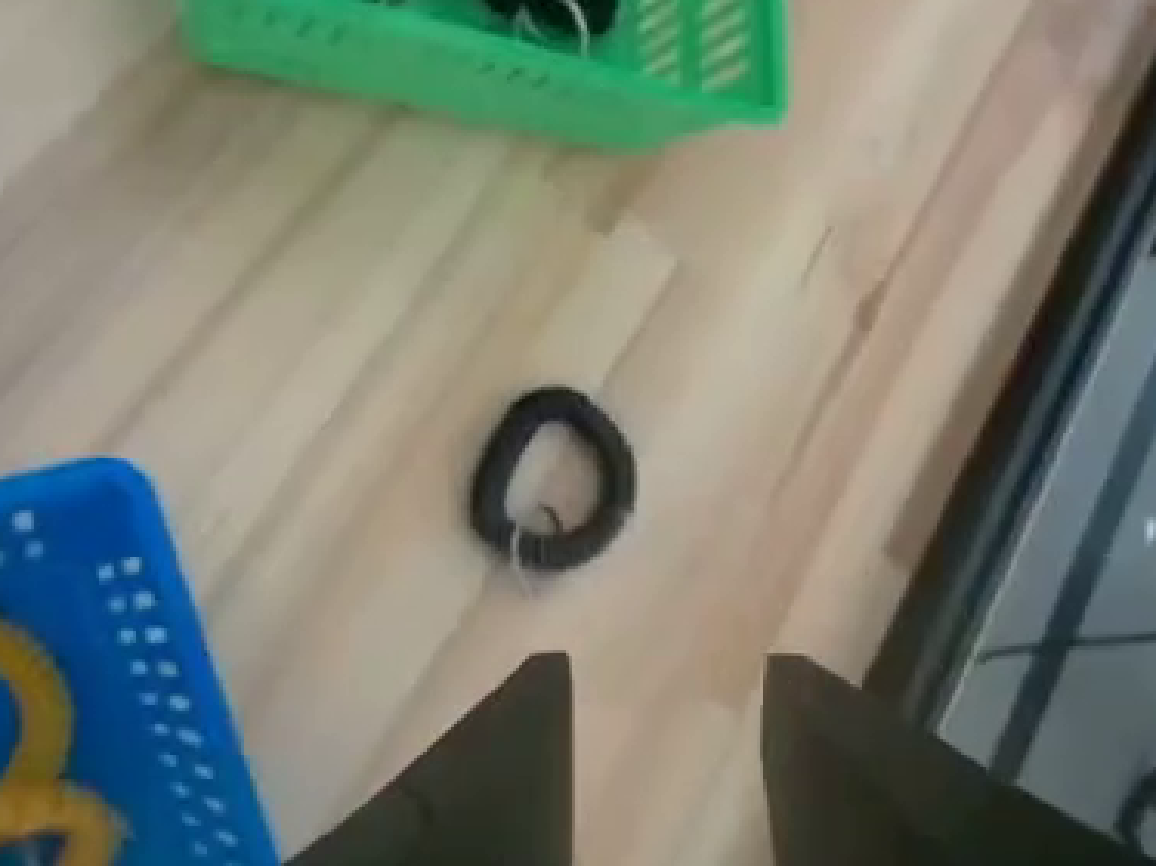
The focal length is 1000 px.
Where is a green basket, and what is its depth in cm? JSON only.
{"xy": [709, 7], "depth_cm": 27.1}
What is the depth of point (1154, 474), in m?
1.82
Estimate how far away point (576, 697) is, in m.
0.28
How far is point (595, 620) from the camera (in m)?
0.29
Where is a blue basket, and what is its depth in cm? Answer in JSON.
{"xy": [38, 548], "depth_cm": 20.2}
